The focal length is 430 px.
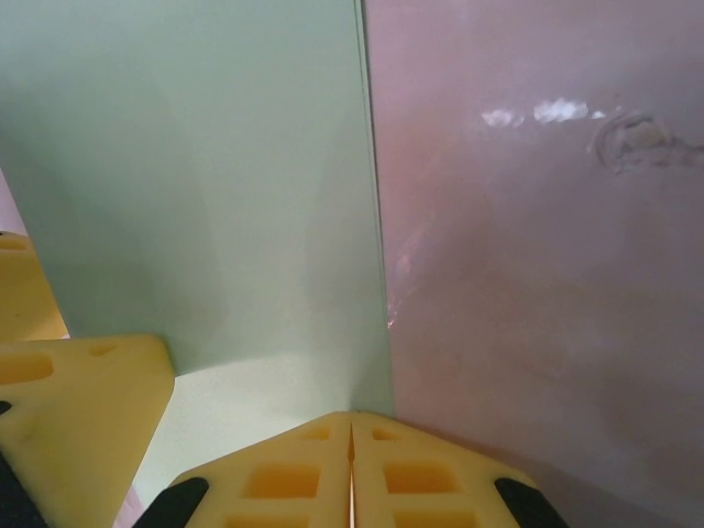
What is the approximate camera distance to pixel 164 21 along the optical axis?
69 millimetres

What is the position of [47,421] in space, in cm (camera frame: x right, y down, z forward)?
(-4.7, 2.4, 6.6)

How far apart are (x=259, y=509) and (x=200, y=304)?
4.6 cm

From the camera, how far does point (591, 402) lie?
61 mm

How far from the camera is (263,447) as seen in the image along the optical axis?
0.07m

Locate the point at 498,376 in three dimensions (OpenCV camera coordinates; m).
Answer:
(0.023, 0.017, 0.069)

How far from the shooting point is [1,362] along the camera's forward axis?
0.08 metres

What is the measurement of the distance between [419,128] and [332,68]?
0.051 feet

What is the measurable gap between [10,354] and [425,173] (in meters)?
0.08

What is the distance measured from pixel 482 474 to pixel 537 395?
0.01m

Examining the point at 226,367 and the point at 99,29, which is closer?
the point at 99,29

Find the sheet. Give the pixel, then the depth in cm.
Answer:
(198, 165), 7.8 cm

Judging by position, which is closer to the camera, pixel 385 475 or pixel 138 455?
pixel 385 475

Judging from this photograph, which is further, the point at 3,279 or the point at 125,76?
the point at 3,279

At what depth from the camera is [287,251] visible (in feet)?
0.26

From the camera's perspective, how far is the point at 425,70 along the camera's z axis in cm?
6.0

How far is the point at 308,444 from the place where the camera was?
2.90 inches

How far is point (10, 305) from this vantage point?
0.390 ft
